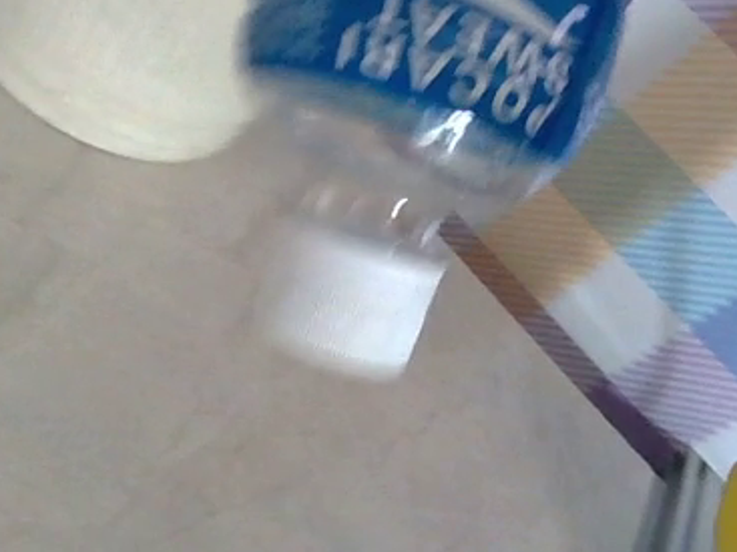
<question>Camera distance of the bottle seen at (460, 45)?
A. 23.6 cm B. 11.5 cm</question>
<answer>B</answer>
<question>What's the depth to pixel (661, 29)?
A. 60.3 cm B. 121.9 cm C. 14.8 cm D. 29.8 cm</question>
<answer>A</answer>
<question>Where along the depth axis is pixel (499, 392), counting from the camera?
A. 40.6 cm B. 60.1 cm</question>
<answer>B</answer>
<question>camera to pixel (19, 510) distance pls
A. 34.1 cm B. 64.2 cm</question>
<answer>A</answer>
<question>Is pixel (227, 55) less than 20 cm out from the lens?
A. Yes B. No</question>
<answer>B</answer>
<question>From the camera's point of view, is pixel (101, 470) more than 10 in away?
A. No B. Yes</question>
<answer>B</answer>
